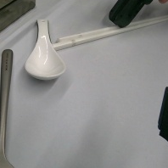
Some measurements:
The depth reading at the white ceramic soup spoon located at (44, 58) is 0.217 metres.
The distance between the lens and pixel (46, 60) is 0.215 metres.
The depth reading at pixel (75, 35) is 0.253 metres.
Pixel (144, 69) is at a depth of 0.238 metres.
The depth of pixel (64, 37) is 0.246 metres.
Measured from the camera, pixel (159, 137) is 0.181 metres away.
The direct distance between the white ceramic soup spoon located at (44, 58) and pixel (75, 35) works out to 0.062 metres.
